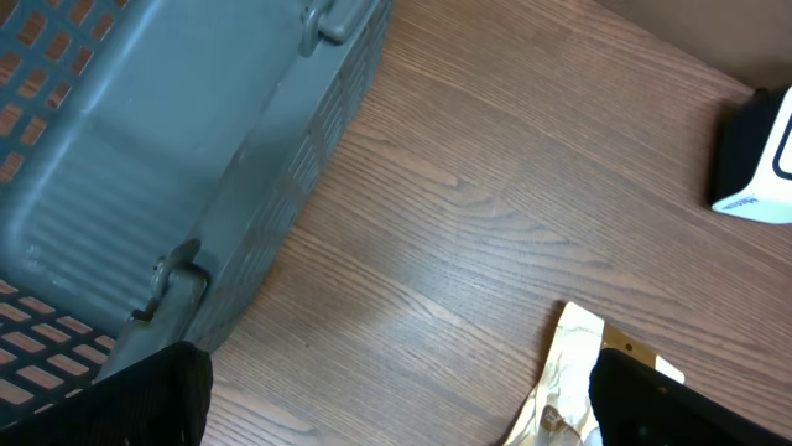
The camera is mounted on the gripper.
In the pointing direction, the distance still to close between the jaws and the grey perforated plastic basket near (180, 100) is 13 in.
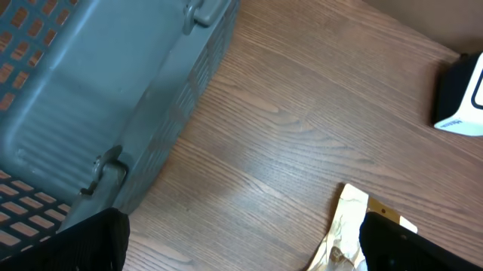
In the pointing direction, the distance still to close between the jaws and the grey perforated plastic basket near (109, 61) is 13 in.
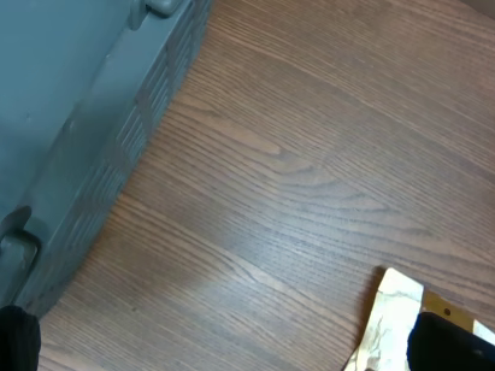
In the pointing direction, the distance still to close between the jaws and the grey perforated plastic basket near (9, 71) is 14 in.
